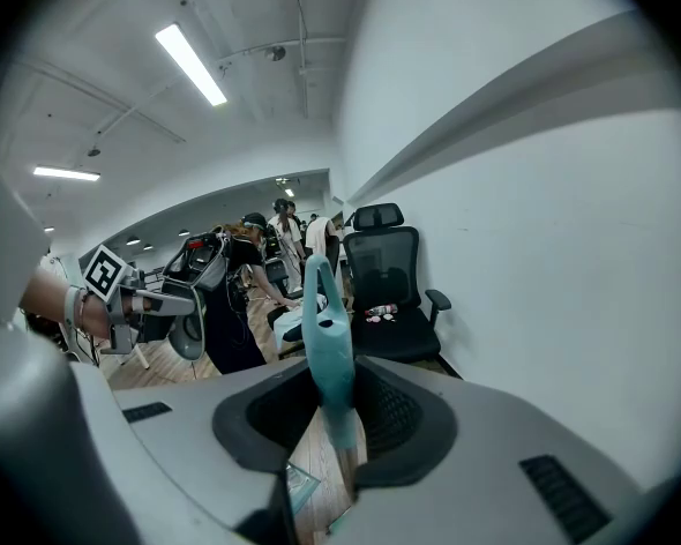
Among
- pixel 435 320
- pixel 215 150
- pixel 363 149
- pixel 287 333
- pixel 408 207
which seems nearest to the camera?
pixel 435 320

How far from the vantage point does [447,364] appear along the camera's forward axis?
1.065 m

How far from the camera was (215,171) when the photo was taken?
2.404 m

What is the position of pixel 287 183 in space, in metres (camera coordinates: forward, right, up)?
(4.705, -1.545, 2.642)

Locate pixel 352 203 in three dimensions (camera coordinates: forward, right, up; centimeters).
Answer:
(278.3, 20.2, 114.2)

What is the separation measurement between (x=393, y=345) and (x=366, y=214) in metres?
0.873

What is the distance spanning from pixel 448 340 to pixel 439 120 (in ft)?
4.150

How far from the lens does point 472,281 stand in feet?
2.577

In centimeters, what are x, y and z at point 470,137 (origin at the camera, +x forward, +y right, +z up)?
(56.0, 58.4, 60.4)

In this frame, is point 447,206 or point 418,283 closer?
point 447,206

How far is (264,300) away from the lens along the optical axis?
304.6 cm

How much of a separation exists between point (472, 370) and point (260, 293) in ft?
11.950

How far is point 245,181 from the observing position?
101.20 inches

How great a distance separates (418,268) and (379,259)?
0.386 meters

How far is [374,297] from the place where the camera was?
1.191 meters

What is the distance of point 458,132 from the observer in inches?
23.61

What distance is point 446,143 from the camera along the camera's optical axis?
28.01 inches

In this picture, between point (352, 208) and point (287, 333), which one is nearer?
point (287, 333)

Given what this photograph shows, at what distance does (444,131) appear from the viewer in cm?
61.7

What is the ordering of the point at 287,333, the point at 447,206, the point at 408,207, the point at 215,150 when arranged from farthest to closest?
the point at 215,150 > the point at 408,207 > the point at 287,333 > the point at 447,206

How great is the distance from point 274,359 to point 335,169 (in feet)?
9.768

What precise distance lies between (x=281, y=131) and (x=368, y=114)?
2091 mm

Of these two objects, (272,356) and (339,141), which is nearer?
(272,356)
